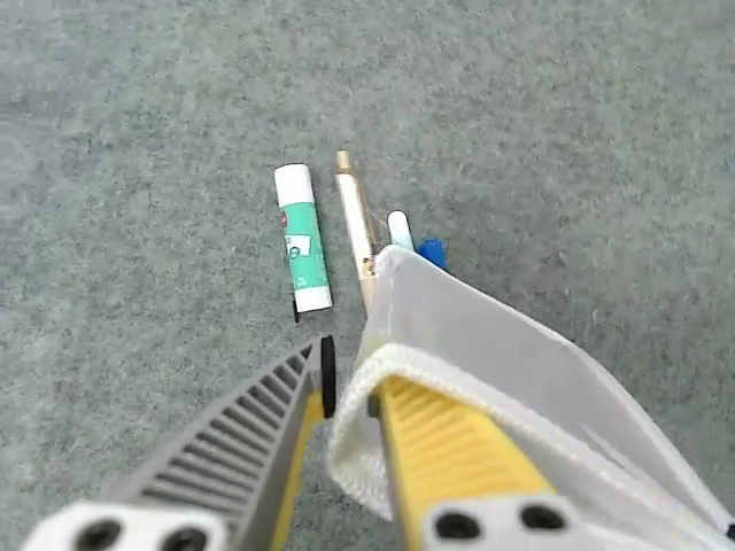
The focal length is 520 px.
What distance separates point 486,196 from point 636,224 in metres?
0.106

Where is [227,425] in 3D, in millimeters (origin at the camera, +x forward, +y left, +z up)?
(99, 24, -29)

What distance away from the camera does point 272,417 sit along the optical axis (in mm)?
105

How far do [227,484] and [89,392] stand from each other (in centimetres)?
22.1

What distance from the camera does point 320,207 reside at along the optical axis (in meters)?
0.302

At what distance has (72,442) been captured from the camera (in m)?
0.267

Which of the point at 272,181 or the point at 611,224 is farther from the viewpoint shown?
the point at 611,224

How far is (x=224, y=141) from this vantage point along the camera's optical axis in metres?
0.294

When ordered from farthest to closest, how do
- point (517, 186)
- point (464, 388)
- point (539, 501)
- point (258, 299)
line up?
point (517, 186) → point (258, 299) → point (464, 388) → point (539, 501)

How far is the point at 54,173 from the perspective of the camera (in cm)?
27.7

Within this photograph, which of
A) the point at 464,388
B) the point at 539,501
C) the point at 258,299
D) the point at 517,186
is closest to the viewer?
the point at 539,501

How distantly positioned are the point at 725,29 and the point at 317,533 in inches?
17.16

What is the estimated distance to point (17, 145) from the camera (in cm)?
27.4

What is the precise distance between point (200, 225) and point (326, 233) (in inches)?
2.76

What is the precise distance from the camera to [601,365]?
32.9 centimetres

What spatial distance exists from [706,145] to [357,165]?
0.811ft

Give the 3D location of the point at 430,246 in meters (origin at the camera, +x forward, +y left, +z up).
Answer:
(0.305, -0.044, 0.014)

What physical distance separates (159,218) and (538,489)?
25.2 cm

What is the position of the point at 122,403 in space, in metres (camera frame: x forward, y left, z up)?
(0.273, 0.121, -0.069)

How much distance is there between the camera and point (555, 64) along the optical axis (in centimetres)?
34.1

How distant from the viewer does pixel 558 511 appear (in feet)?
0.244

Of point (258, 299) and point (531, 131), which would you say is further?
point (531, 131)

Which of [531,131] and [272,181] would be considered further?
[531,131]
